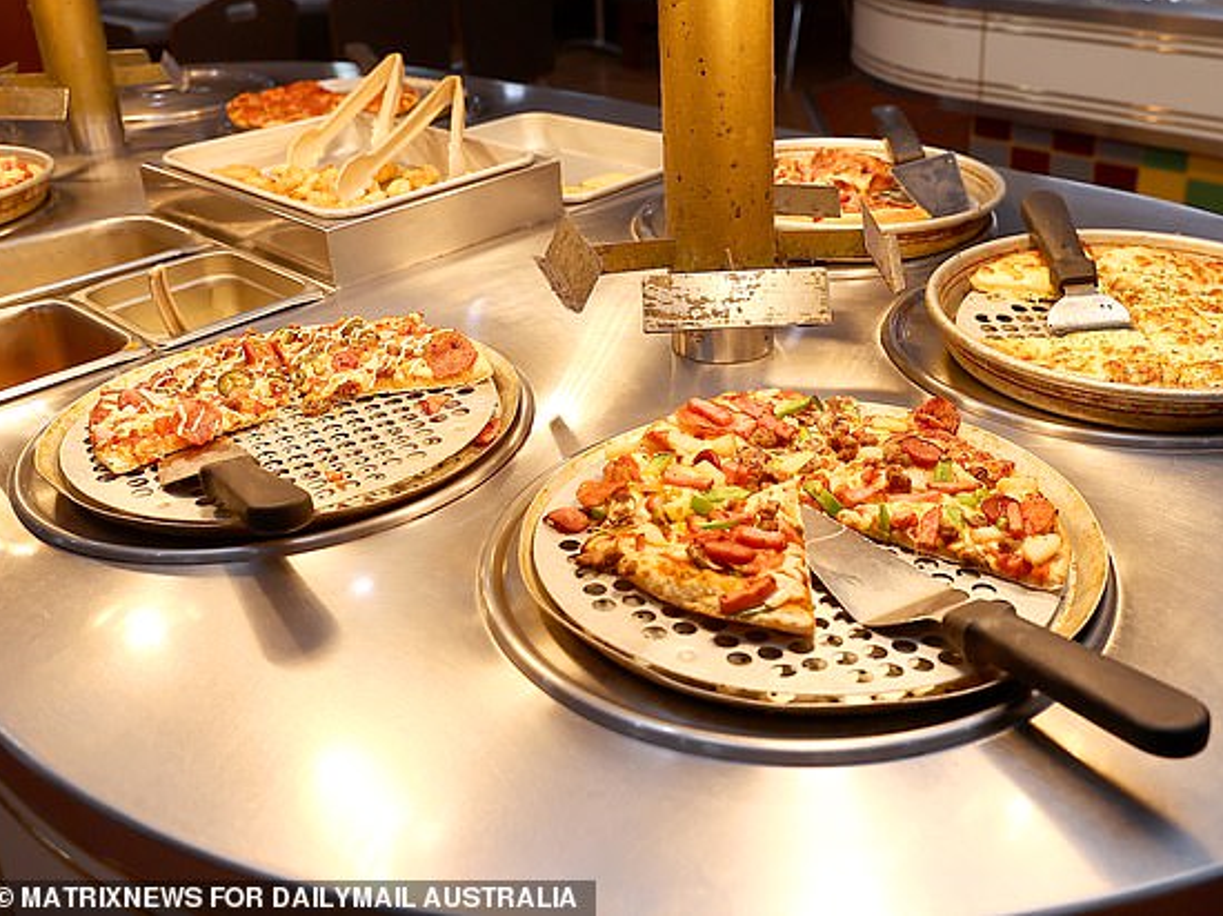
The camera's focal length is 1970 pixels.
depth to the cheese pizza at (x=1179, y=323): 145.6 centimetres
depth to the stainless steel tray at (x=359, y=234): 160.8 centimetres
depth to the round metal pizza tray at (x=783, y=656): 108.8 centimetres
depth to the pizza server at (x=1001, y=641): 103.3 centimetres
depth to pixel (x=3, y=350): 160.7 centimetres
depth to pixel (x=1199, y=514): 122.5 centimetres
